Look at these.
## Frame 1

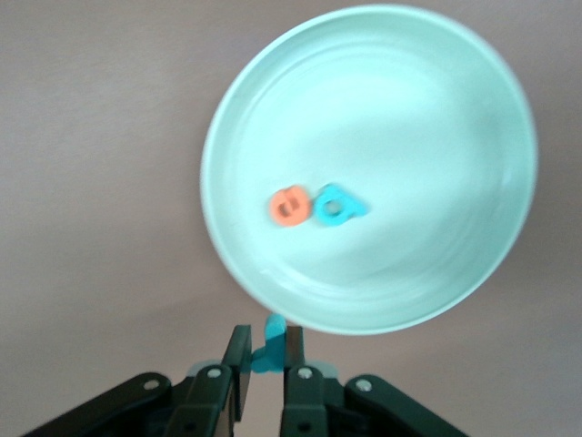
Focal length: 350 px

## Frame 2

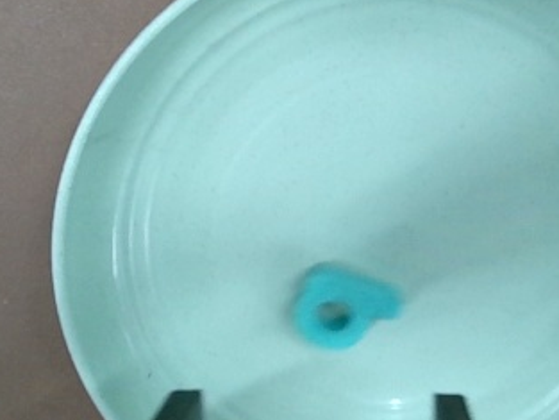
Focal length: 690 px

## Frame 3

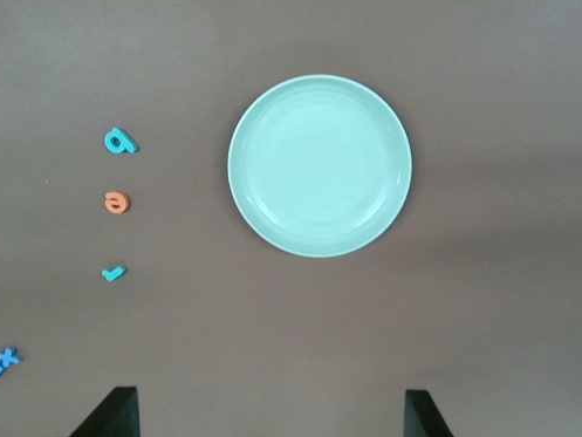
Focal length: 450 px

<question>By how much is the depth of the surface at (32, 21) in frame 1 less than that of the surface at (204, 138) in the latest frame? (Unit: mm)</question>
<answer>307 mm</answer>
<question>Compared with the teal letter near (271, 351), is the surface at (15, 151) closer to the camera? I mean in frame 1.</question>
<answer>Nope</answer>
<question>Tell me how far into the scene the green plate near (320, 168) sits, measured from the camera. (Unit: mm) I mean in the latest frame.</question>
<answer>512 mm</answer>
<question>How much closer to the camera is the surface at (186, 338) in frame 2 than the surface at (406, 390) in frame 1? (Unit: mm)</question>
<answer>54 mm</answer>
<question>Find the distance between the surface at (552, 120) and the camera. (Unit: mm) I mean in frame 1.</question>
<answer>225 mm</answer>
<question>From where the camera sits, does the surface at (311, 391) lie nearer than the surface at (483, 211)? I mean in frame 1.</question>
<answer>Yep</answer>
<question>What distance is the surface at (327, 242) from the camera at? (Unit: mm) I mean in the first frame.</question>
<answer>244 mm</answer>
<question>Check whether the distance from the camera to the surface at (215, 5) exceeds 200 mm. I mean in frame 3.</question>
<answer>Yep</answer>
